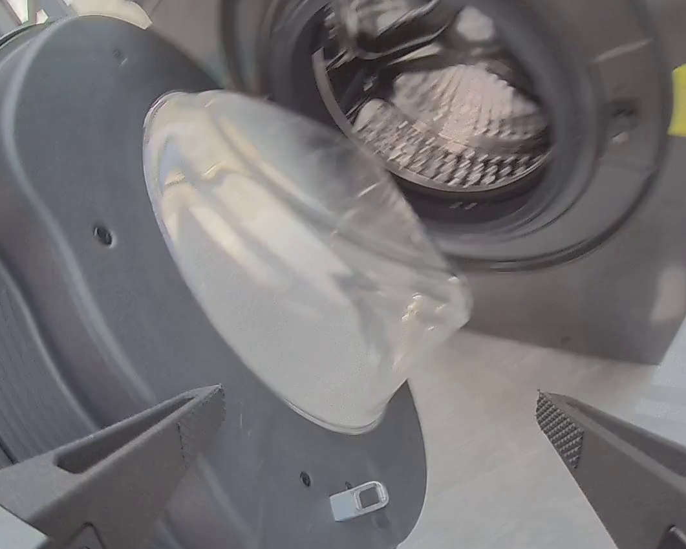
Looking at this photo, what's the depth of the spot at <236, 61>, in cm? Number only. 32.9
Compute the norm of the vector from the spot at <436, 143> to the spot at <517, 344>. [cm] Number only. 39.3
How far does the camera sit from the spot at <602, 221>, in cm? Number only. 26.0
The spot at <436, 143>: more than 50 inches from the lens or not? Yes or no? no
